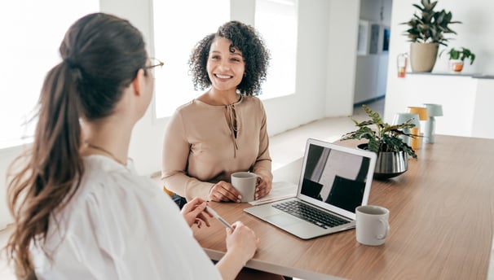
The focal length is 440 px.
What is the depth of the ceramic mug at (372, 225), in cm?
116.4
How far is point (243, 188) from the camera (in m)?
1.50
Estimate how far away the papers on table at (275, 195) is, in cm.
161.7
